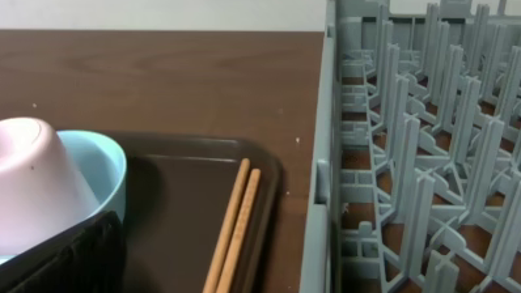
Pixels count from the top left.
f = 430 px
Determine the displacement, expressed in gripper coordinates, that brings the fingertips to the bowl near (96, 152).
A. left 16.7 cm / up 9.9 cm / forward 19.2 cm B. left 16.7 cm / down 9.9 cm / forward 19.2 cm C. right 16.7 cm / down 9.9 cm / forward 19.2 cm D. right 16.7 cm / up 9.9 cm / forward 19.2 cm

B. left 16.7 cm / down 9.9 cm / forward 19.2 cm

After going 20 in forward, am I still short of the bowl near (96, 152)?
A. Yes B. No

B. No

